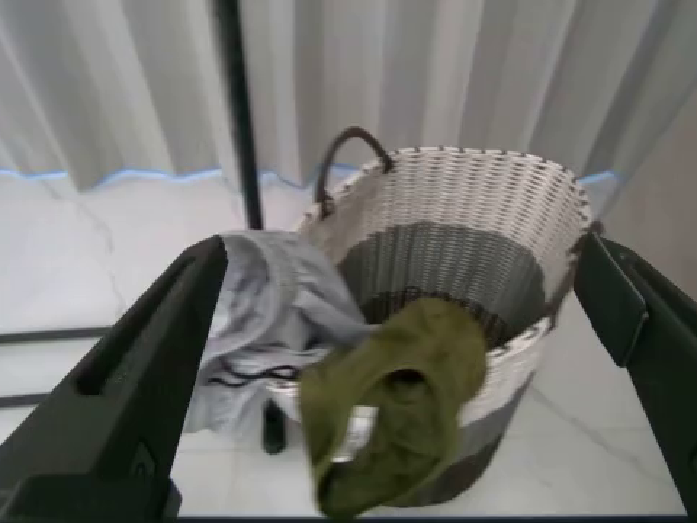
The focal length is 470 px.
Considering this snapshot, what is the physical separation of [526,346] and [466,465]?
0.344 m

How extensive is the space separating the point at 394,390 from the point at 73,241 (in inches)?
40.60

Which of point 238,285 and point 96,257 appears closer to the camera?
point 238,285

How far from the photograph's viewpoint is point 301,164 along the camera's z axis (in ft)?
4.249

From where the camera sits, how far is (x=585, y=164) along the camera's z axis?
1.387 m

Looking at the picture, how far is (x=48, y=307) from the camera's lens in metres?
1.003

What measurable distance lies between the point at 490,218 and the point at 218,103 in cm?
76.5

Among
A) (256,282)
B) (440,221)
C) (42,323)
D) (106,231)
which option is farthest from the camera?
(106,231)

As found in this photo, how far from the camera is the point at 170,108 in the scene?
1228 mm

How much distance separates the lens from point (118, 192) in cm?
126.5

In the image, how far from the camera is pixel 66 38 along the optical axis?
3.598 feet

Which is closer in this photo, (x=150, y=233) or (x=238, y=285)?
(x=238, y=285)

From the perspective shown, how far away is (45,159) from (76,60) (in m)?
0.325

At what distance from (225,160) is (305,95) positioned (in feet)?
0.959

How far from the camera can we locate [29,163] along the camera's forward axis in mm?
1309

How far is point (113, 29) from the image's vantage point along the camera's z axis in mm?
1084

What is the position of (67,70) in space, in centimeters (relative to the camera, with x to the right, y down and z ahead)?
(-67.2, -45.7, 113.6)

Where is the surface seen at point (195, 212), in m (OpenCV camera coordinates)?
(-0.394, -0.126, 1.226)

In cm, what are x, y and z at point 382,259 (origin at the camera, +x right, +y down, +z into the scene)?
(5.9, -0.4, 81.1)

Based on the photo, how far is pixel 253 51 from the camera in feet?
3.605

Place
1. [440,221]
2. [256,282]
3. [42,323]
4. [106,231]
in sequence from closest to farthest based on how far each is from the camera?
[256,282]
[440,221]
[42,323]
[106,231]

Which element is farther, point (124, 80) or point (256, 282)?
point (124, 80)

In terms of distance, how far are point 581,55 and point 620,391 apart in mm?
809
